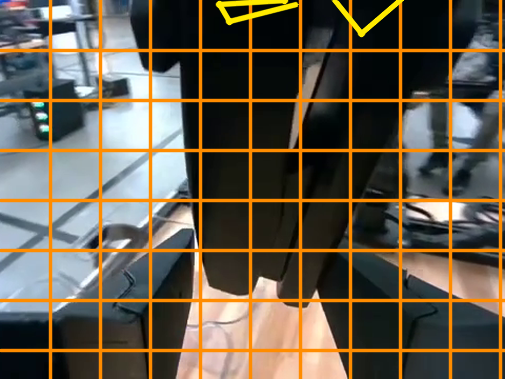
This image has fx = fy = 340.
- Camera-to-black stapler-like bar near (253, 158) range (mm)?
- 65 mm or so.
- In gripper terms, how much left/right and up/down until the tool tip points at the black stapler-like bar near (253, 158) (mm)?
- That's 4 mm to the left and 39 mm up.
